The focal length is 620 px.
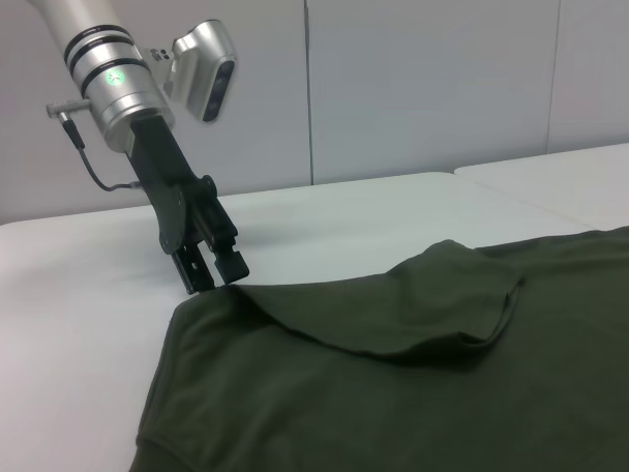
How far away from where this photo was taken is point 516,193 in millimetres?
791

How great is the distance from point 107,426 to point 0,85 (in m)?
0.505

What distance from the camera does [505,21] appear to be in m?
0.891

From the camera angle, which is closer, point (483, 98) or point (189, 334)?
point (189, 334)

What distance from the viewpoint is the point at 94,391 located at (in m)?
0.407

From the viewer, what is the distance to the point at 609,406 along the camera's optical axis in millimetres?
351

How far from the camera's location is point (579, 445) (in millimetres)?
319

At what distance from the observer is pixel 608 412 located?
1.134 ft

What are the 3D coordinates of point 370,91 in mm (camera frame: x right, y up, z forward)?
(77, 198, 859)

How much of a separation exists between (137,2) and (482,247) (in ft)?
1.569

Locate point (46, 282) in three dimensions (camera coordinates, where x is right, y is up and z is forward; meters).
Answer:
(-0.248, -0.042, 0.584)

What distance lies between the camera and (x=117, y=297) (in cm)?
54.5

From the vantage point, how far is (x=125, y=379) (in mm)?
420

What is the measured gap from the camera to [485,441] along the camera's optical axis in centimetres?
32.4

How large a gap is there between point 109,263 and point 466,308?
350mm

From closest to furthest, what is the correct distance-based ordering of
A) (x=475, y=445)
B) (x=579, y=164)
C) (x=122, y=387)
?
1. (x=475, y=445)
2. (x=122, y=387)
3. (x=579, y=164)

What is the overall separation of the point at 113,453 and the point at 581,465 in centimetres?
24.3

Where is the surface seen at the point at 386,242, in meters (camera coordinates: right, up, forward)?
(0.074, -0.007, 0.641)

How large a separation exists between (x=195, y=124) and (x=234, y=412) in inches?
20.32

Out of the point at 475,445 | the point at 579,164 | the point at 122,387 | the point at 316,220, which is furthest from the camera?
the point at 579,164

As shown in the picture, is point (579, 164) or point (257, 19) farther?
point (579, 164)

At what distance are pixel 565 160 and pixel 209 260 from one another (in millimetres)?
589

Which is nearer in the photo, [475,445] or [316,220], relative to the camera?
[475,445]
